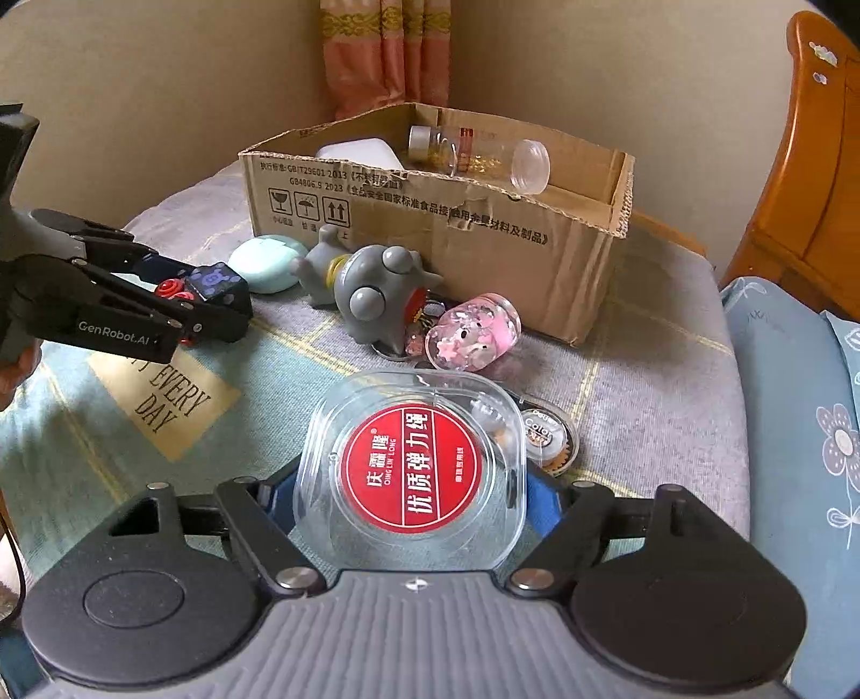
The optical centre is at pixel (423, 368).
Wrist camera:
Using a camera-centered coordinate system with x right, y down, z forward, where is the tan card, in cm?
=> -12.9, 1.8, 18.6
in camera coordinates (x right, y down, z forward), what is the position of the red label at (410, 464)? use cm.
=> -0.2, 2.8, 11.3
